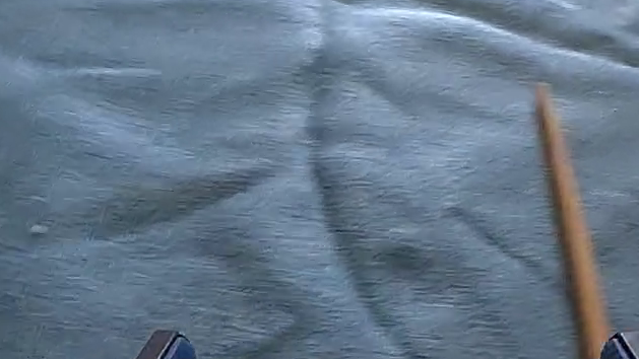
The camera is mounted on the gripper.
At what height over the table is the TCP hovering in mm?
To bring its tips level with the table, the hand must descend 25 mm.
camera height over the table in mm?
The camera is 144 mm above the table.
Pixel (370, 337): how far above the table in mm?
Relative to the table, the height of pixel (370, 337) is 0 mm.
